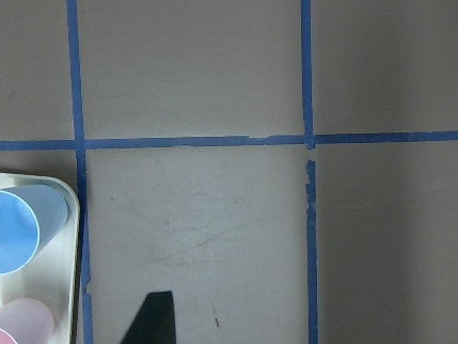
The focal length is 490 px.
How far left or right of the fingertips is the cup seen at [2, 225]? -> Should be 29.3 cm left.
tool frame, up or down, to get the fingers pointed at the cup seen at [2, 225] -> It's down in the gripper's frame.
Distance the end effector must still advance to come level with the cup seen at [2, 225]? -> 31.6 cm more.
